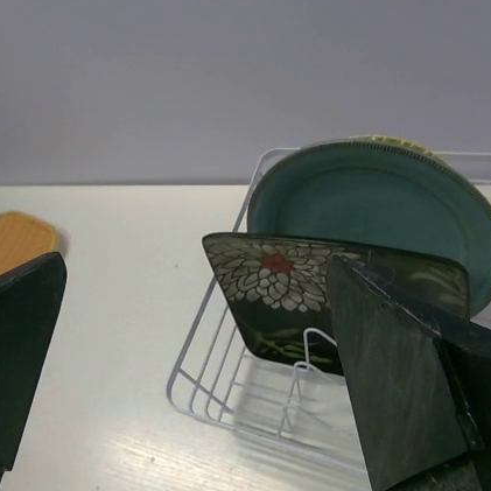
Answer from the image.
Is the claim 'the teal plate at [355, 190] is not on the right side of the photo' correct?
No

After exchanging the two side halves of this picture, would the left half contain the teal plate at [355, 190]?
Yes

